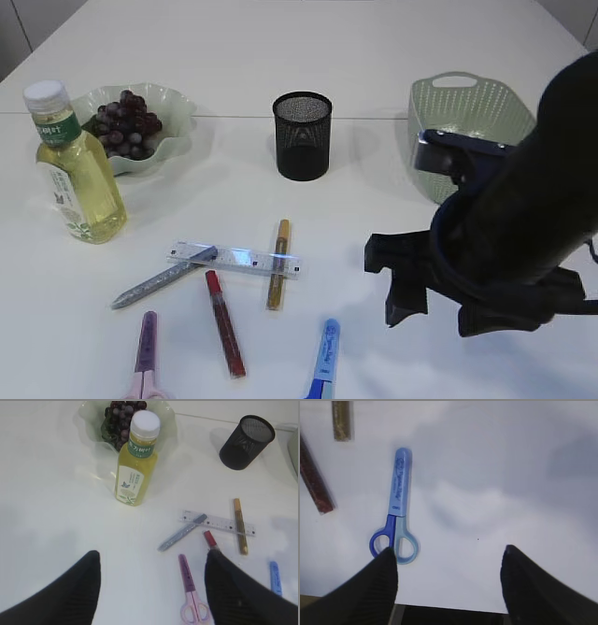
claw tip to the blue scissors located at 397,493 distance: 125 mm.
